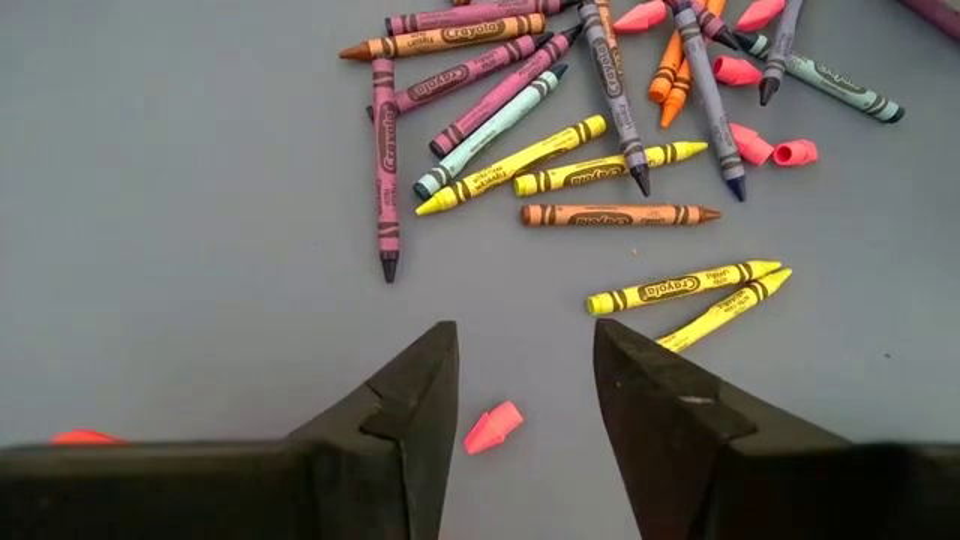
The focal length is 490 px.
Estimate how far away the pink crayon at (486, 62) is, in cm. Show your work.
Real size ≈ 7.8 cm
Opposite edges: (396, 104), (550, 34)
Size in the image = √((550 − 396)² + (104 − 34)²) = 169 px
Depth = focal length × real size ÷ size in the image = 490 × 7.8 ÷ 169 = 22.6 cm
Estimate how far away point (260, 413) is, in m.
0.19
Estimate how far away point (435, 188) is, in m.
0.20
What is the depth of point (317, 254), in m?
0.20
